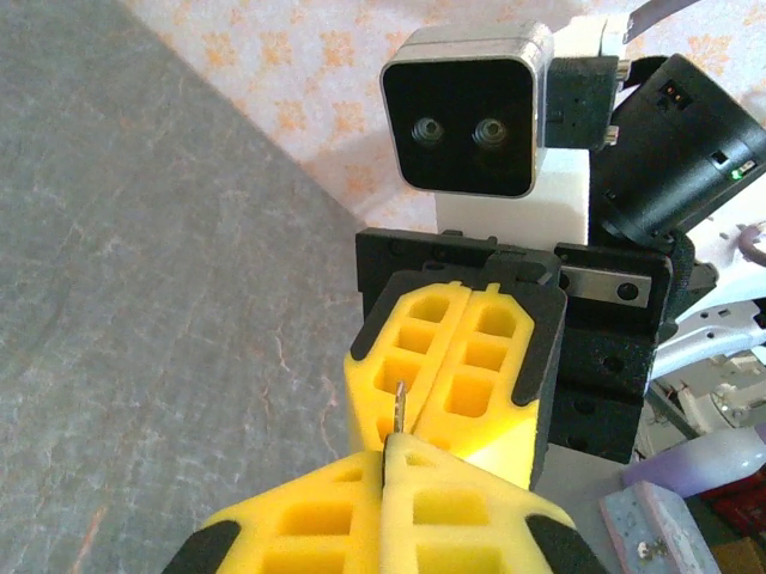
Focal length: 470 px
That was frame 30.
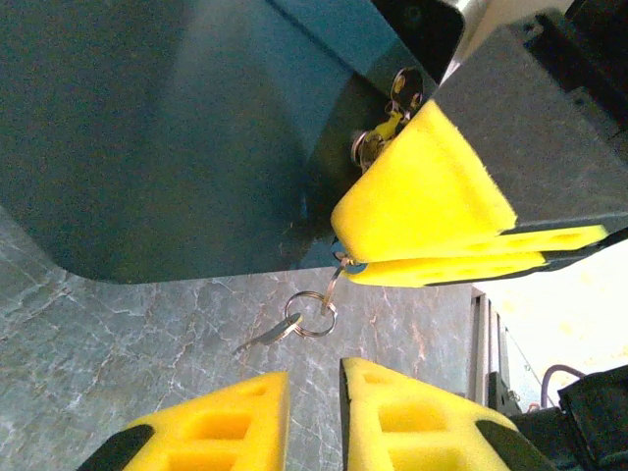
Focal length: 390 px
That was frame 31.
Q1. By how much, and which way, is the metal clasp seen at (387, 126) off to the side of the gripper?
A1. Right: 0.9 in

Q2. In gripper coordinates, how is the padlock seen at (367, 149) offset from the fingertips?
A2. Right: 0.6 in, then up: 1.8 in, then forward: 1.9 in

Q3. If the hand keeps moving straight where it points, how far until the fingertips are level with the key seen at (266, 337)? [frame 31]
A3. About 3.5 in

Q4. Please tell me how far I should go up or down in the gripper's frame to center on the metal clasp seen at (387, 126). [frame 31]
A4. Up: 2.0 in

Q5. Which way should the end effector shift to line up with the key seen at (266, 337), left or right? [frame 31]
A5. Left

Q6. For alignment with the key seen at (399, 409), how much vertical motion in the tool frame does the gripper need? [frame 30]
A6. Up: 0.1 in

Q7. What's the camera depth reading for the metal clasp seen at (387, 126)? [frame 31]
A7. About 4.7 in

